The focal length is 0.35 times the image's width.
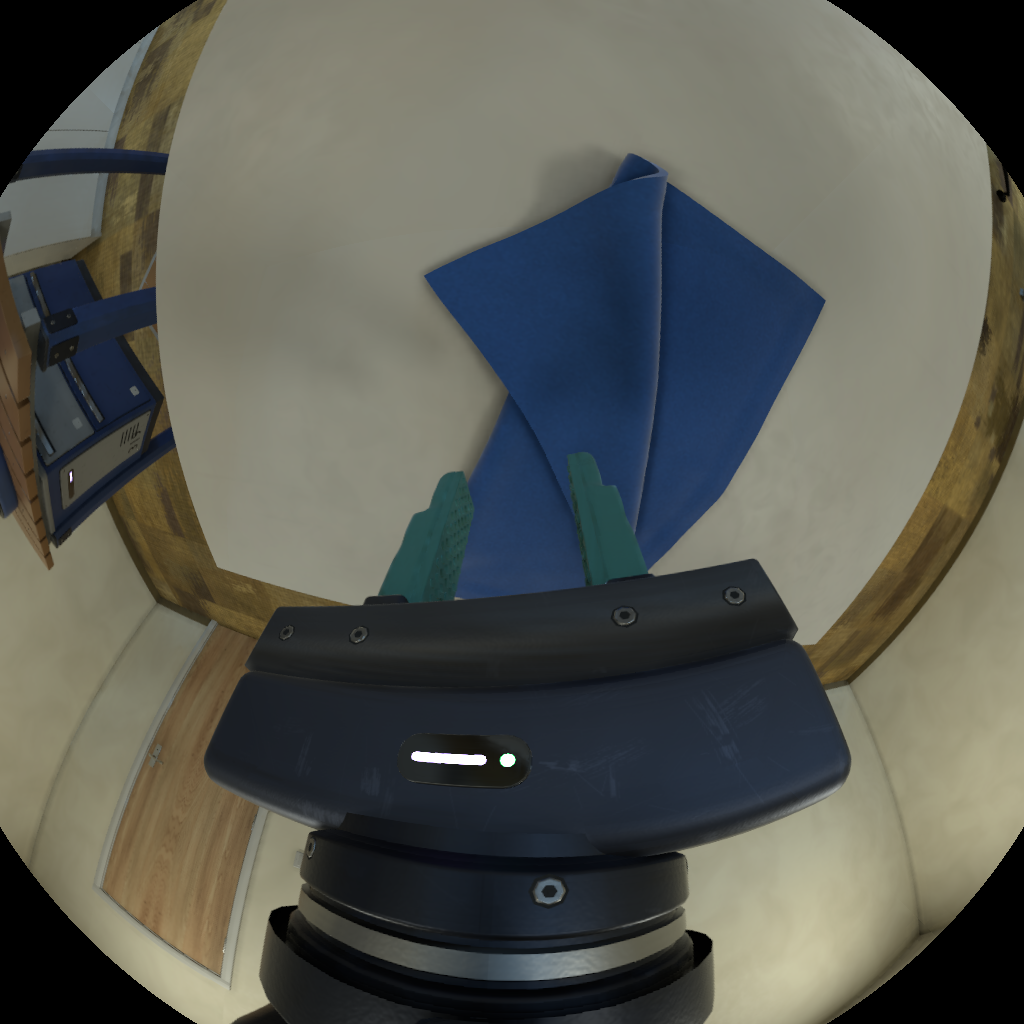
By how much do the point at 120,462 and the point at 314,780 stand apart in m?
0.91

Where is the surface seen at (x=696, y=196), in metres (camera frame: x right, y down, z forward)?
(0.102, -0.174, 0.127)

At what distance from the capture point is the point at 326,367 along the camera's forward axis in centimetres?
19.5

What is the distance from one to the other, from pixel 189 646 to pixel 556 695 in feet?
8.72

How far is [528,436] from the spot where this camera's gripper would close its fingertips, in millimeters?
64

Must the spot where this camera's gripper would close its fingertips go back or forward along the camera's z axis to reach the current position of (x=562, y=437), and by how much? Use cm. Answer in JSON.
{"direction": "forward", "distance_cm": 4.9}

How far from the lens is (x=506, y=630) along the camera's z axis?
0.198 feet

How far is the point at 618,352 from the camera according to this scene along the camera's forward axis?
166 mm

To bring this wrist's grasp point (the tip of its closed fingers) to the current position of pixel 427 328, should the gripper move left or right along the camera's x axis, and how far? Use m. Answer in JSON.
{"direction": "left", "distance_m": 0.050}

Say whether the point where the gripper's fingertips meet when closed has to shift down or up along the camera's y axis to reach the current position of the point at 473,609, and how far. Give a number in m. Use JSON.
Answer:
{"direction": "down", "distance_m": 0.031}

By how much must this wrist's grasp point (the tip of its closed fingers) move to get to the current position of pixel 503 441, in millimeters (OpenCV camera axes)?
(-8, -28, 55)

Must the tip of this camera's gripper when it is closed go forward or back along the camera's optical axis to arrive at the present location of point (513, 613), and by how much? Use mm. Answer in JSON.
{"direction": "back", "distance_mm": 89}

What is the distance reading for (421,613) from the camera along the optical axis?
0.221 feet

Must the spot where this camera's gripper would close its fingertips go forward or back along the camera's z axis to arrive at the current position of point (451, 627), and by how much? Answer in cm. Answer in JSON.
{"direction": "back", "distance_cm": 8.9}

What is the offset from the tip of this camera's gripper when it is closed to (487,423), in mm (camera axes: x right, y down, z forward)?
(-18, -41, 63)

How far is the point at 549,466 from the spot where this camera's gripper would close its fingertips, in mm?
72

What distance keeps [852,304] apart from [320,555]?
0.47 meters

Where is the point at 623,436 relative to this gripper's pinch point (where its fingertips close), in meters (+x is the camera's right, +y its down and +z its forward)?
(0.059, -0.029, 0.039)

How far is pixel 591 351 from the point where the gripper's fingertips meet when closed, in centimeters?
8.2

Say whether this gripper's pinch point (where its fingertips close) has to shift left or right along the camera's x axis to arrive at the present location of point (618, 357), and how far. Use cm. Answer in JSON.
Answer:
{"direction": "right", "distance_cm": 5.1}
